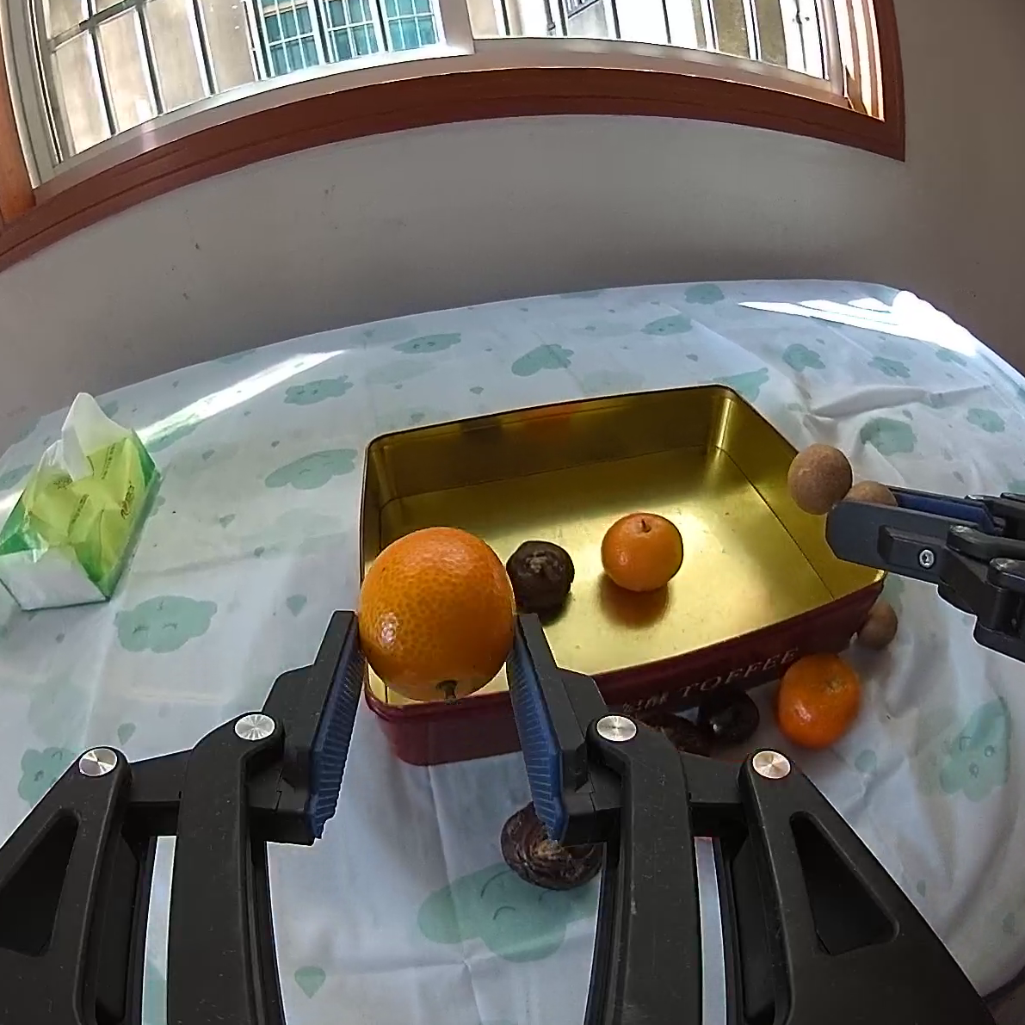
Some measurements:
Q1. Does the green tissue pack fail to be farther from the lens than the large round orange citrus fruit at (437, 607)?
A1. no

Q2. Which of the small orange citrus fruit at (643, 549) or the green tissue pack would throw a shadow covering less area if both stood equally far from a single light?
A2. the small orange citrus fruit

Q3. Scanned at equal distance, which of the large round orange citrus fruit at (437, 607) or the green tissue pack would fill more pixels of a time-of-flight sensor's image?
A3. the green tissue pack

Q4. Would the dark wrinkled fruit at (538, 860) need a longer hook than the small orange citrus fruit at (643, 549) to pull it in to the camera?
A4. no

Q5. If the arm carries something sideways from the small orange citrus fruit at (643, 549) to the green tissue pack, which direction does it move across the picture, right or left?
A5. left

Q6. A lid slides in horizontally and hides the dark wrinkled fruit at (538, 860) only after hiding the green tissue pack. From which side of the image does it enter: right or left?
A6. left

